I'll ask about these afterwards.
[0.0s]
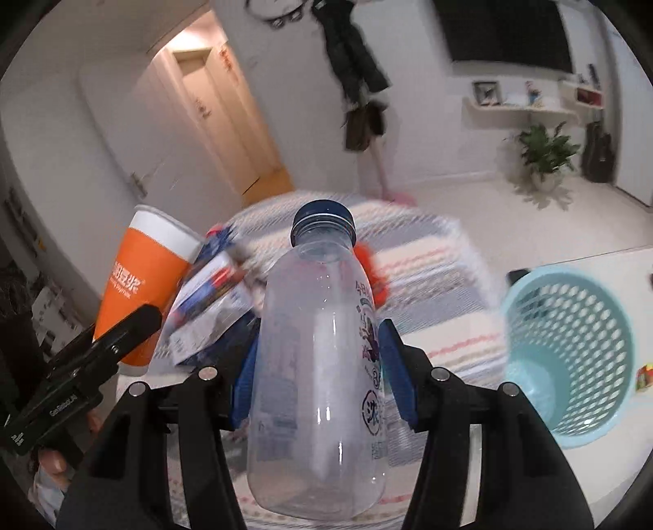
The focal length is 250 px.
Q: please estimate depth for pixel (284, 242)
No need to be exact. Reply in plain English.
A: It's roughly 0.4 m from the lens.
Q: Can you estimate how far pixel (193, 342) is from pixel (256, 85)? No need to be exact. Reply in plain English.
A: The distance is about 1.8 m.
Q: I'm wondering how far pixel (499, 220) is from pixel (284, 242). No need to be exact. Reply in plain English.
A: It comes to 1.4 m.
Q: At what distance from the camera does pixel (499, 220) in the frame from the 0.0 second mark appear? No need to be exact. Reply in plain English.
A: Maybe 1.2 m.
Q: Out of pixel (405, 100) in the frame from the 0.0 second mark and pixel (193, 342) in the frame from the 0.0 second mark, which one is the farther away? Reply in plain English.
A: Pixel (405, 100) in the frame from the 0.0 second mark.
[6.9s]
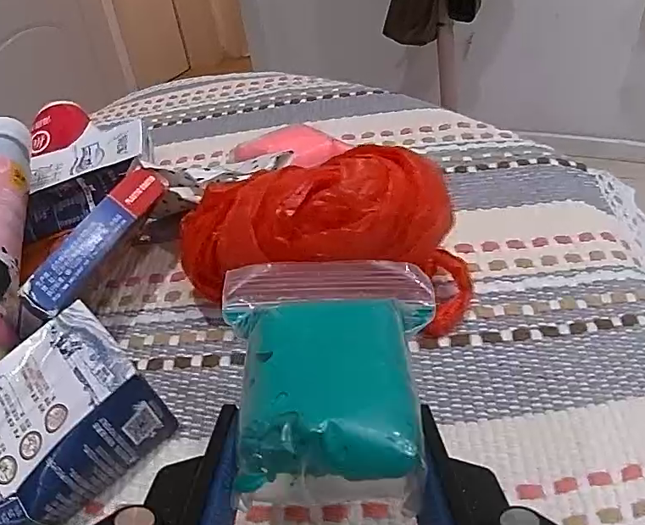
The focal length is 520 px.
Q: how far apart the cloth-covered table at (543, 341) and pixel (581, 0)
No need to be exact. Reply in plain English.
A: 1.6 m
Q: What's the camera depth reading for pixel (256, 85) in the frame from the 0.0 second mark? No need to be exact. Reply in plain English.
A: About 1.4 m from the camera.
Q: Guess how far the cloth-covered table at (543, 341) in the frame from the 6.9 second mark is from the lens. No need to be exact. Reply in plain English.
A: Roughly 0.2 m.
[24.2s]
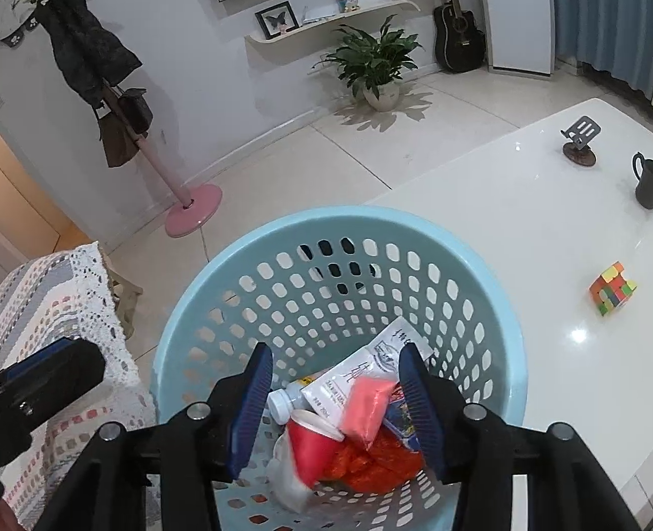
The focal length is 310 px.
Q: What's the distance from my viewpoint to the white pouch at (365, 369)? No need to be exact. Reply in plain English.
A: Depth: 0.3 m.
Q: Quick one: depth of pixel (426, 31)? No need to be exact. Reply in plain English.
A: About 1.5 m from the camera.
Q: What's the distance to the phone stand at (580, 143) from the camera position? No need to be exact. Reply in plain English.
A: 0.5 m.
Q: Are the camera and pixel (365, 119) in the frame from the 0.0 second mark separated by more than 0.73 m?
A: Yes
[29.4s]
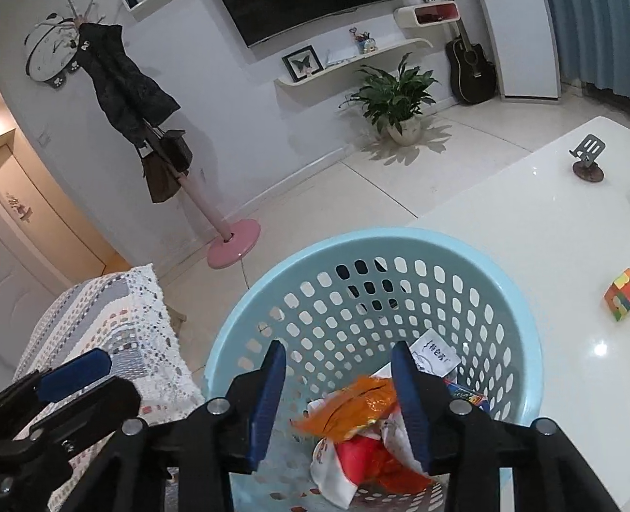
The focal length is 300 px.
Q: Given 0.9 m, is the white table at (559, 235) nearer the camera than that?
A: Yes
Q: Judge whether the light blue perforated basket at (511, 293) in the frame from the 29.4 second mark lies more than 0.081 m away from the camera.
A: Yes
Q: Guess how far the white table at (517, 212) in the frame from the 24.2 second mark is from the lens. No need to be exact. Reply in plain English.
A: 0.5 m from the camera.
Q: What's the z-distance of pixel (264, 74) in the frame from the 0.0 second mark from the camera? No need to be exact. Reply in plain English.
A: Pixel (264, 74) in the frame from the 0.0 second mark sits about 1.3 m away.
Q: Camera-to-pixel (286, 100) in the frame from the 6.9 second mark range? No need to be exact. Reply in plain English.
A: 0.4 m from the camera.
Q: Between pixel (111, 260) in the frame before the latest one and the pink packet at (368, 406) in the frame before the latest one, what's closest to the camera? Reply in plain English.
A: the pink packet at (368, 406) in the frame before the latest one
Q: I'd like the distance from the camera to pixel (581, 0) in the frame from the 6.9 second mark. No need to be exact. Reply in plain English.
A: Its depth is about 1.3 m.
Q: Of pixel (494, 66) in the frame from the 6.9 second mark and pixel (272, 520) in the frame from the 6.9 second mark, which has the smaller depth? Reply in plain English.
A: Going with pixel (272, 520) in the frame from the 6.9 second mark.
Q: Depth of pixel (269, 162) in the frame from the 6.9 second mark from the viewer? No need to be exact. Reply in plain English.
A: Roughly 0.3 m from the viewpoint.
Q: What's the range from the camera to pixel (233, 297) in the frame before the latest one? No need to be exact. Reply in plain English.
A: About 0.3 m from the camera.
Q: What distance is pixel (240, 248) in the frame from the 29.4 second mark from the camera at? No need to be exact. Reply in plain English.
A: 1.6 m or so.
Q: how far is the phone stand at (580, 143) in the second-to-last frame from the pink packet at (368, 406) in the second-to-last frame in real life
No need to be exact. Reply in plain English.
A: They're about 0.7 m apart.
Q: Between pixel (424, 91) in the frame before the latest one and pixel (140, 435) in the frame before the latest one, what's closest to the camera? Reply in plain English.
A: The nearer one is pixel (140, 435) in the frame before the latest one.
